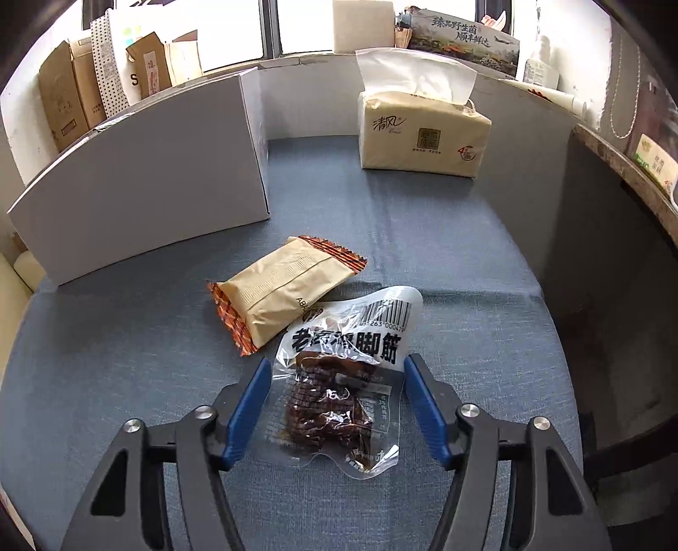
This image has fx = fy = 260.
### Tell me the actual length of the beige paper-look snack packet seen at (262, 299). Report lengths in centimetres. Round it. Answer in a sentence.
In real life, the beige paper-look snack packet seen at (262, 299) is about 9 centimetres long.

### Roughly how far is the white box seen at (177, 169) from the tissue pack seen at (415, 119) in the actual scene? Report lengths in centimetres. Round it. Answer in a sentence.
Going straight from the white box seen at (177, 169) to the tissue pack seen at (415, 119) covers 21 centimetres.

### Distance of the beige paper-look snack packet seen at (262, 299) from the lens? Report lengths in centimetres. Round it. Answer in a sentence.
The beige paper-look snack packet seen at (262, 299) is at a depth of 13 centimetres.

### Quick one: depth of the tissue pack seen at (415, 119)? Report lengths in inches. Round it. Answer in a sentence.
Along the camera's viewing axis, the tissue pack seen at (415, 119) is 8 inches out.

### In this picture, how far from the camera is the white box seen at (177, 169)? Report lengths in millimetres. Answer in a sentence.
The depth of the white box seen at (177, 169) is 146 millimetres.

